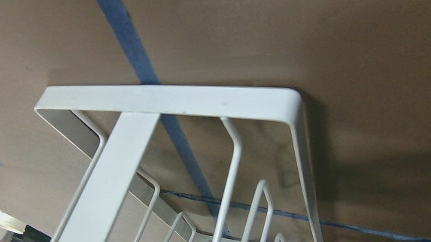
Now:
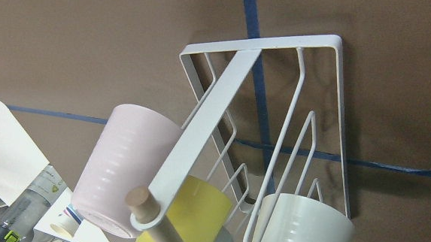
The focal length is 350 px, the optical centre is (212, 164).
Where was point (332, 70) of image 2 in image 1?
[288, 132]
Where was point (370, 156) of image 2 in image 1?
[349, 218]
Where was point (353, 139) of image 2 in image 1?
[326, 202]
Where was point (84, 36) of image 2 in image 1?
out of view
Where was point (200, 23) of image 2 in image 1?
[56, 60]
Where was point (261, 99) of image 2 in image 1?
[186, 154]
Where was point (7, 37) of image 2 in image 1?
out of view
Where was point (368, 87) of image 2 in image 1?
[348, 156]
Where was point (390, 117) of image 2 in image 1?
[381, 188]
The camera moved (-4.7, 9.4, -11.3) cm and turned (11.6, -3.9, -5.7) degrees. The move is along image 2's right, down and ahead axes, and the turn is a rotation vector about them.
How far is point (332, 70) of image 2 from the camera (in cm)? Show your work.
Match in image 1: (288, 132)
Lens distortion: small
Without the rotation = (288, 132) rotated by (-11.6, 3.9, 5.7) degrees = (313, 212)
Disparity in y = 212 - 70 = 142 px
Pixels from centre = 212 - 164 = 48 px
Depth = (focal length × move down - pixels from centre × move ahead) / disparity = (350 × 9.4 - 48 × (-11.3)) / 142 = (3290 - (-542.4)) / 142 = 3832.4 / 142 = 27.0 cm
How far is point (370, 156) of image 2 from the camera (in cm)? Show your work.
Match in image 1: (349, 218)
Lens distortion: small
Without the rotation = (349, 218) rotated by (-11.6, 3.9, 5.7) degrees = (376, 313)
Disparity in y = 313 - 156 = 157 px
Pixels from centre = 313 - 164 = 149 px
Depth = (focal length × move down - pixels from centre × move ahead) / disparity = (350 × 9.4 - 149 × (-11.3)) / 157 = (3290 - (-1683.7)) / 157 = 4973.7 / 157 = 31.7 cm
